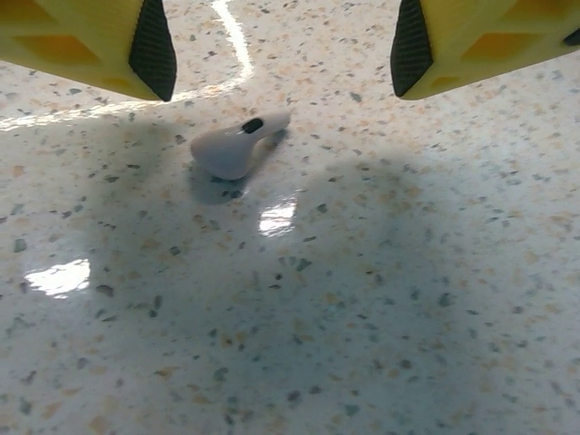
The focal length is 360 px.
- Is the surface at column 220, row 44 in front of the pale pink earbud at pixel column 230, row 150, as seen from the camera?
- no
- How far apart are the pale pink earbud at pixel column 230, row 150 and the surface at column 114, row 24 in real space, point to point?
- A straight line from the pale pink earbud at pixel column 230, row 150 to the surface at column 114, row 24 would be 1.4 inches long.
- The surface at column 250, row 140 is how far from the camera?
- Measured from the camera, the surface at column 250, row 140 is 3.6 inches away.
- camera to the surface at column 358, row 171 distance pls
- Looking through the camera, the surface at column 358, row 171 is about 4.2 inches away.
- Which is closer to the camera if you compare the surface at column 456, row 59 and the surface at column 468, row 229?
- Of the two, the surface at column 456, row 59 and the surface at column 468, row 229, the one nearest the camera is the surface at column 456, row 59.
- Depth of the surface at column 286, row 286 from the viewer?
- The depth of the surface at column 286, row 286 is 3.3 inches.
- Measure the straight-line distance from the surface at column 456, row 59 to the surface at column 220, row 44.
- The 3D distance between the surface at column 456, row 59 and the surface at column 220, row 44 comes to 3.4 inches.
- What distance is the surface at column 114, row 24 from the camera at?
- Measured from the camera, the surface at column 114, row 24 is 2.5 inches away.
